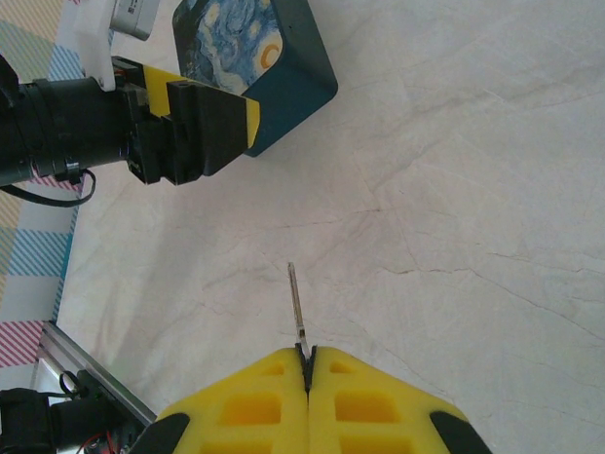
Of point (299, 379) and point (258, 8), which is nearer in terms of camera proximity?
point (299, 379)

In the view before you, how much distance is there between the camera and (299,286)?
348mm

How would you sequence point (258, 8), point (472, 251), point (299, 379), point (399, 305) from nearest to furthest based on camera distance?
point (299, 379)
point (472, 251)
point (399, 305)
point (258, 8)

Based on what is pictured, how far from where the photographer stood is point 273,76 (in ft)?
1.01

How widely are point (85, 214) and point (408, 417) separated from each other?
0.75 m

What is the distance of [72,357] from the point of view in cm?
63.1

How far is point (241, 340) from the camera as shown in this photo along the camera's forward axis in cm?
38.6

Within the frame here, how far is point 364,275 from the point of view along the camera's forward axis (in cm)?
30.7

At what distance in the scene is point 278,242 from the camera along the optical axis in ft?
1.22

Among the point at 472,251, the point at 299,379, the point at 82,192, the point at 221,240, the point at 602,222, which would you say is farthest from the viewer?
the point at 82,192

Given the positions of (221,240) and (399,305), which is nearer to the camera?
(399,305)

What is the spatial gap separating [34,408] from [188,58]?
44.8cm

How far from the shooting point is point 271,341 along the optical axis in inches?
14.20

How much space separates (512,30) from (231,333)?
35.6 cm

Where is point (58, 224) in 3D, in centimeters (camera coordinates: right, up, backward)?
(-47.8, 0.5, -74.3)

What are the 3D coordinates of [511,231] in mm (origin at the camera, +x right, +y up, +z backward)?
(134, -3, -243)

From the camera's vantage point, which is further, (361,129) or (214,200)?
(214,200)

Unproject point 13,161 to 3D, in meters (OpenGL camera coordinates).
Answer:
(-0.165, 0.037, -0.215)

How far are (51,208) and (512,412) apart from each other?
803 millimetres

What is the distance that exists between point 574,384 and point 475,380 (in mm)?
53

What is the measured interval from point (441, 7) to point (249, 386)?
32.3cm

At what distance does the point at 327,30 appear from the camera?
1.208ft

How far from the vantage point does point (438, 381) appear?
259 mm
